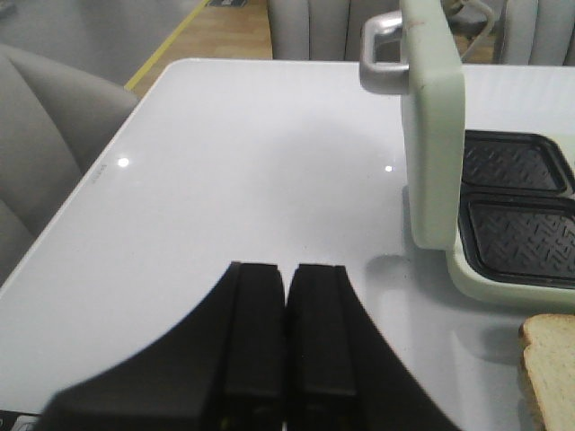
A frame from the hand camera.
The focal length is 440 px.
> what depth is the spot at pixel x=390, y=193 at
I'd say 22.0 in.
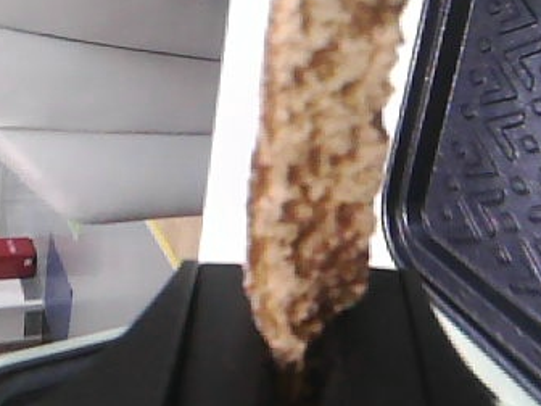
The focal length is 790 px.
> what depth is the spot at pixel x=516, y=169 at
I'd say 10.0 in.
